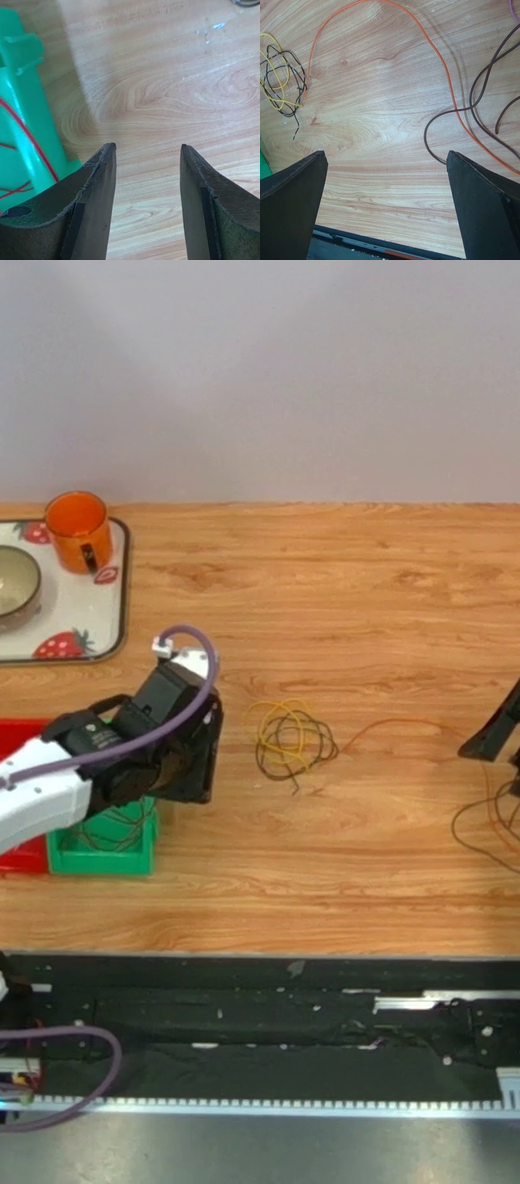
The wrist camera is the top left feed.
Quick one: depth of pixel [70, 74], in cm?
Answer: 22cm
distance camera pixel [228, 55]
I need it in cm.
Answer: 22cm
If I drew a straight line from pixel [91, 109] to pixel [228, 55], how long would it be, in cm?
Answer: 10cm
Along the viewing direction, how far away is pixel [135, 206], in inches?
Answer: 10in
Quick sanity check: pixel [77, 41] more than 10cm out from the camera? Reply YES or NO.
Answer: YES
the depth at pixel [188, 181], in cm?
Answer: 12cm
